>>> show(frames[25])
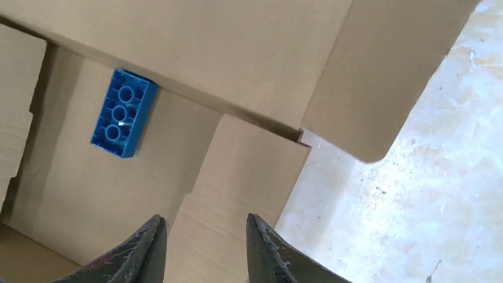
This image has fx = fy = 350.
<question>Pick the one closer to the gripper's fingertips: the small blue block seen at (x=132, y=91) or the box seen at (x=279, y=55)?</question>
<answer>the box</answer>
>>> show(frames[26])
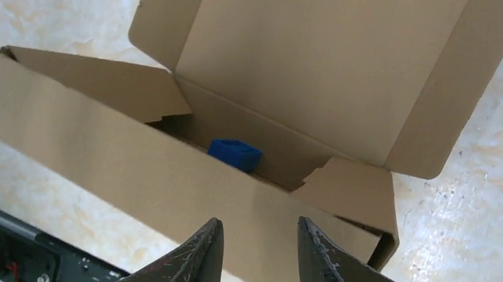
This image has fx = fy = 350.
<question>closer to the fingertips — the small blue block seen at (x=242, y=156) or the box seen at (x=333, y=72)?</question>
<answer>the small blue block</answer>
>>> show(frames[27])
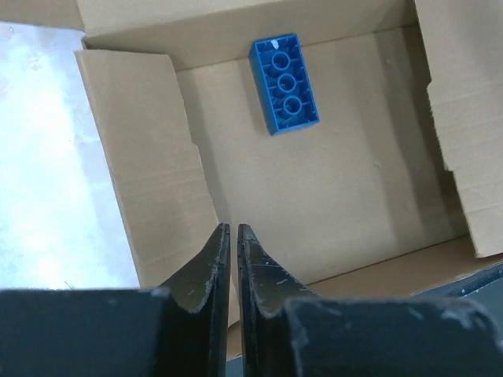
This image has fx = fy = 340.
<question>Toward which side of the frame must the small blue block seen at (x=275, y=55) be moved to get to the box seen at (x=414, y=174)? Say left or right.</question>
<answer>right</answer>
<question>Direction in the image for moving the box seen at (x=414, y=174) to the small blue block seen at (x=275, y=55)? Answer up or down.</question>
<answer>up</answer>
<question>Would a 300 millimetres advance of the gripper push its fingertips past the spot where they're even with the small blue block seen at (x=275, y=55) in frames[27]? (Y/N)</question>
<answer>Y</answer>
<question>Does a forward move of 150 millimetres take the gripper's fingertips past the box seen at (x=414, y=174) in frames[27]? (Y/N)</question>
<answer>Y</answer>
